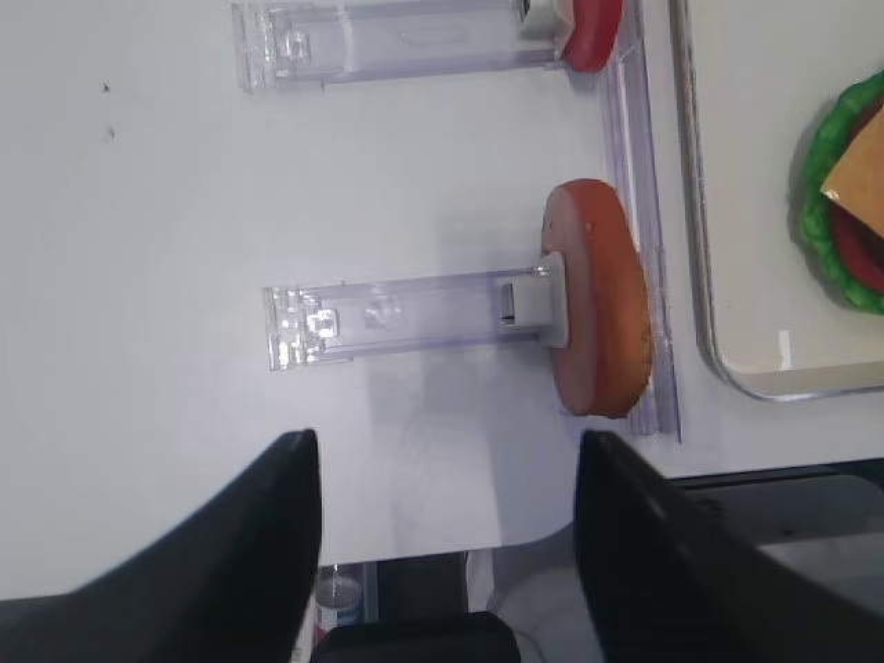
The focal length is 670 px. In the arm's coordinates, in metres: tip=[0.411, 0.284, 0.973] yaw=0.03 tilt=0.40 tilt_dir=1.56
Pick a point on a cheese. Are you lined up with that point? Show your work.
Cheese: at (854, 183)
Spot straight below the gripper: (434, 373)
Gap right in the image ≈ 0.173 m
Gap up in the image ≈ 0.081 m
Image right, in the arm's axes = (cos(yaw), sin(yaw)) = (cos(0.03), sin(0.03)) = (1.000, 0.030)
Image up, in the arm's axes = (-sin(yaw), cos(yaw)) = (-0.030, 1.000)
Move = gap right × image right + gap up × image up = 0.173 × (1.000, 0.030) + 0.081 × (-0.030, 1.000) = (0.171, 0.086) m
Target = tip + move = (0.411, 0.284) + (0.171, 0.086) = (0.582, 0.370) m
Distance to move = √(0.171² + 0.086²) = 0.191 m
Lined up (within 0.02 m)? 0.191 ≥ 0.02, so no
